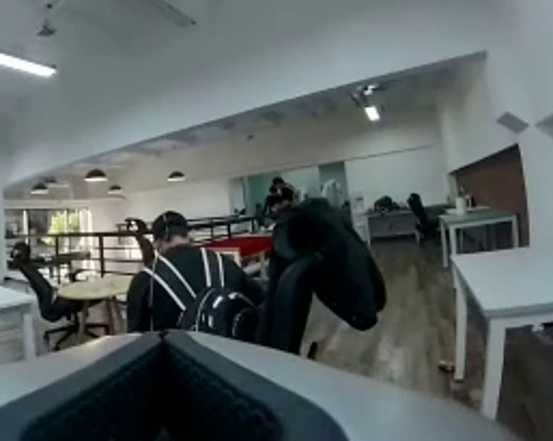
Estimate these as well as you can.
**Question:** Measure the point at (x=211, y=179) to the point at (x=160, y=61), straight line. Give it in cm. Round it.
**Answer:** 211 cm or so.

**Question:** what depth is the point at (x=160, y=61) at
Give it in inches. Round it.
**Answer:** The camera is 136 in from the point at (x=160, y=61).

